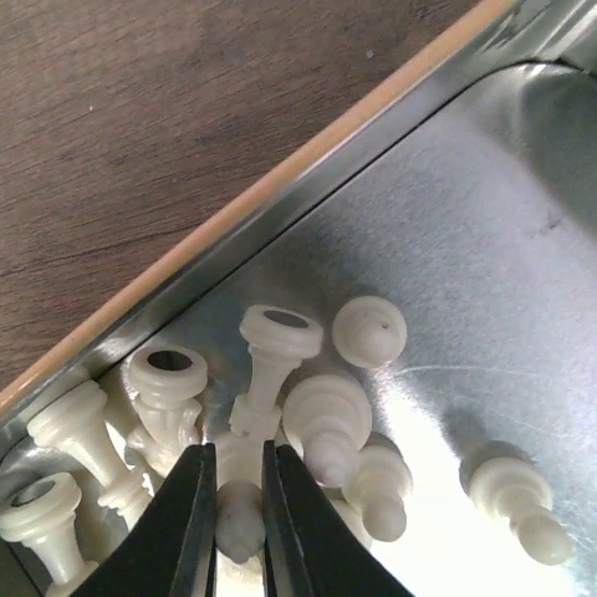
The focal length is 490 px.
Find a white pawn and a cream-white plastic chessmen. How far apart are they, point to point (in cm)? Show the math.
White pawn: at (327, 409), depth ≈ 10.8 cm
Cream-white plastic chessmen: at (508, 488), depth ≈ 10.0 cm
Offset in the image plane ≈ 3.9 cm
Depth offset = 10.8 - 10.0 = 0.8 cm
Total distance = √(offset in the image plane² + depth offset²) = √(3.9² + 0.8²) = 4.0 cm
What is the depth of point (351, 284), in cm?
11.1
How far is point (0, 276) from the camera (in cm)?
13.5
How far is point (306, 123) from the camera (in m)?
0.12
